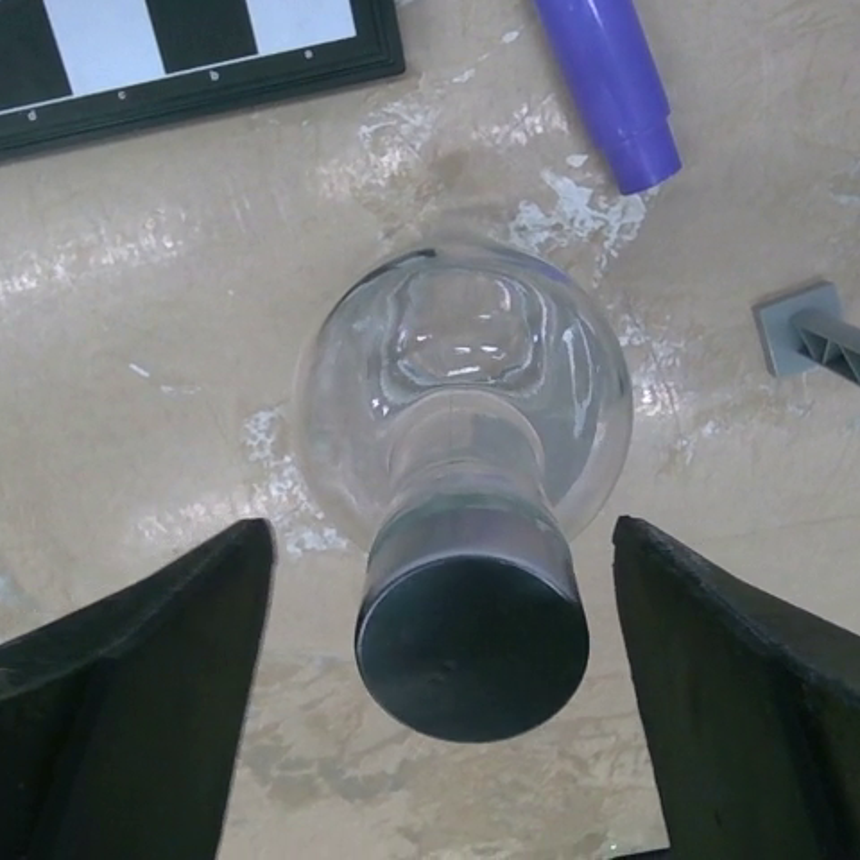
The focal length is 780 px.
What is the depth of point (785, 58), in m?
0.299
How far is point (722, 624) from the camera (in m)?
0.094
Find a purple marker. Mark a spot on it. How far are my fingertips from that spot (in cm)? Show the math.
Where the fingertips would meet: at (434, 579), depth ≈ 14.8 cm
Purple marker: at (595, 34), depth ≈ 26.9 cm
Forward = object depth - fingertip depth = 26.9 - 14.8 = 12.1 cm
Right of the fingertips ≈ 5.4 cm
Down from the fingertips ≈ -16.7 cm
Total distance = sqrt(forward^2 + right^2 + down^2) = sqrt(12.1^2 + 5.4^2 + (-16.7)^2) = 21.3 cm
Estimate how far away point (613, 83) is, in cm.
27.5
